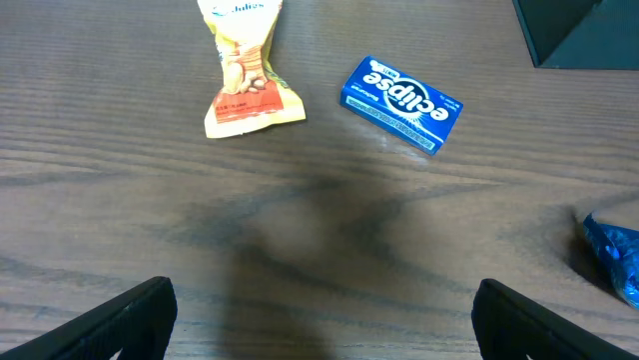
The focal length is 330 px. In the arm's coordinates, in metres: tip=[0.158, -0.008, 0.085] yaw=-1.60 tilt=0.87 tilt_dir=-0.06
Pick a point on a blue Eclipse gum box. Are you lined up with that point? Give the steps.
Blue Eclipse gum box: at (389, 98)
Where the gripper would land if it went straight down: (311, 307)
Error right in the image ≈ 0.048 m
Error up in the image ≈ 0.129 m
Image right, in the arm's axes = (cos(yaw), sin(yaw)) = (cos(-1.60), sin(-1.60)) = (-0.029, -1.000)
Image up, in the arm's axes = (-sin(yaw), cos(yaw)) = (1.000, -0.029)
Move = error right × image right + error up × image up = 0.048 × (-0.029, -1.000) + 0.129 × (1.000, -0.029) = (0.128, -0.052) m
Goal = tip + move = (0.158, -0.008) + (0.128, -0.052) = (0.286, -0.060) m
Distance to move = √(0.128² + (-0.052)²) = 0.138 m
Lined up (within 0.02 m)? 0.138 ≥ 0.02, so no
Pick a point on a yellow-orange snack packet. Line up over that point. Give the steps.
Yellow-orange snack packet: at (256, 101)
Where the gripper would land if it went straight down: (311, 307)
Error right in the image ≈ -0.040 m
Error up in the image ≈ 0.123 m
Image right, in the arm's axes = (cos(yaw), sin(yaw)) = (cos(-1.60), sin(-1.60)) = (-0.029, -1.000)
Image up, in the arm's axes = (-sin(yaw), cos(yaw)) = (1.000, -0.029)
Move = error right × image right + error up × image up = -0.040 × (-0.029, -1.000) + 0.123 × (1.000, -0.029) = (0.124, 0.036) m
Goal = tip + move = (0.158, -0.008) + (0.124, 0.036) = (0.282, 0.028) m
Distance to move = √(0.124² + 0.036²) = 0.129 m
Lined up to begin with (within 0.02 m)? 0.129 ≥ 0.02, so no
